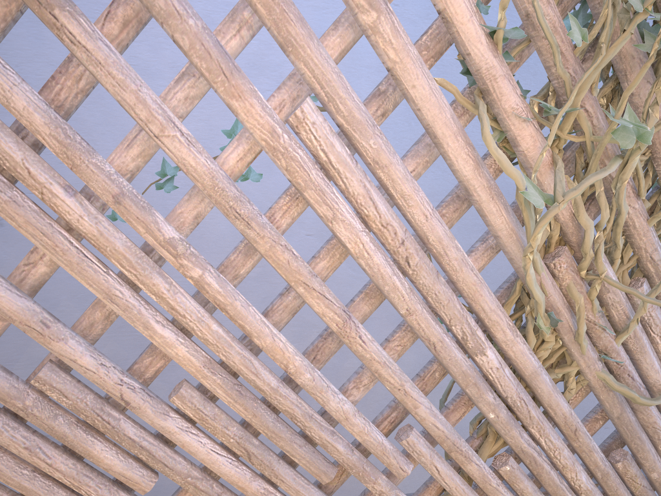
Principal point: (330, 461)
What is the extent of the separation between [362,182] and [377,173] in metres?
0.03

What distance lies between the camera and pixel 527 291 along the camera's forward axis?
0.76 meters

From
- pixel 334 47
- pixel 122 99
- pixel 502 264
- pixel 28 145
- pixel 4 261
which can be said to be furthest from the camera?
pixel 502 264

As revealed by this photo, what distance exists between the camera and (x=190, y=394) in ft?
2.08

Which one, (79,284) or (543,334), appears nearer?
(543,334)

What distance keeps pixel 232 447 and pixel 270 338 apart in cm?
15

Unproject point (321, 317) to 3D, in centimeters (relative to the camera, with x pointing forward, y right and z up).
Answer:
(65, -1, 18)

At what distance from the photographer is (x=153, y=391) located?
2.09 m

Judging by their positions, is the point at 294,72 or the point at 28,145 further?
the point at 294,72

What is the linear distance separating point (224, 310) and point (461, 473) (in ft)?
1.52

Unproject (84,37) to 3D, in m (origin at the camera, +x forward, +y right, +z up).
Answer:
(0.47, -0.22, 0.38)

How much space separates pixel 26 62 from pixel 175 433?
1688mm

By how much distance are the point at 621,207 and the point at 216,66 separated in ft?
1.69

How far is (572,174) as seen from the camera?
74cm

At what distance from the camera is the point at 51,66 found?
1626 millimetres

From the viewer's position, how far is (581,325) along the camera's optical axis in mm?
748

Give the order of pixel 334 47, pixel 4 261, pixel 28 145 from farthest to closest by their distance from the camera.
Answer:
pixel 4 261 → pixel 334 47 → pixel 28 145

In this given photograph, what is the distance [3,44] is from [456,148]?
172cm

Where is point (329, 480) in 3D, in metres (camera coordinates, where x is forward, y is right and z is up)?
(0.74, 0.00, -0.03)

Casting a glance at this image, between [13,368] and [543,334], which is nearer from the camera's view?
[543,334]

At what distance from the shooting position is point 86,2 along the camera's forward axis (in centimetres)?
158

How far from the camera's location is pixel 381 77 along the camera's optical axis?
1.81 meters

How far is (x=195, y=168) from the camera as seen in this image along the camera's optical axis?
54 centimetres
